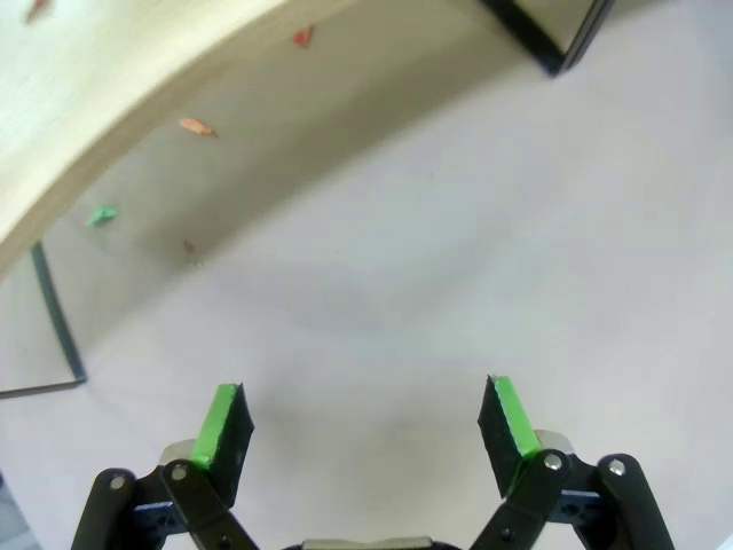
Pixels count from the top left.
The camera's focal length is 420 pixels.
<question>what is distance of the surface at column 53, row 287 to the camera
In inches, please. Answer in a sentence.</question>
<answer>The surface at column 53, row 287 sits about 10.3 inches away.</answer>
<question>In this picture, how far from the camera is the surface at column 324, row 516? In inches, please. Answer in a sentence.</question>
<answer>It's 9.1 inches away.</answer>
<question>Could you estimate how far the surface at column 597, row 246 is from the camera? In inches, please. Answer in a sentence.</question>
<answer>The camera is 9.0 inches from the surface at column 597, row 246.</answer>
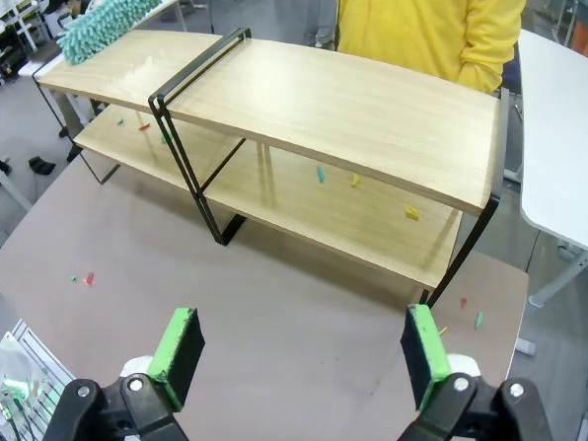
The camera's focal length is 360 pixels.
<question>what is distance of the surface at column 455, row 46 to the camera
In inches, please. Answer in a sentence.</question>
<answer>The surface at column 455, row 46 sits about 22.5 inches away.</answer>
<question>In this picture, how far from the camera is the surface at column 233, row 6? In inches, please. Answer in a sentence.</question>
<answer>It's 125.0 inches away.</answer>
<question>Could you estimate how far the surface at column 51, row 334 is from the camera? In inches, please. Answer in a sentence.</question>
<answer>The camera is 23.9 inches from the surface at column 51, row 334.</answer>
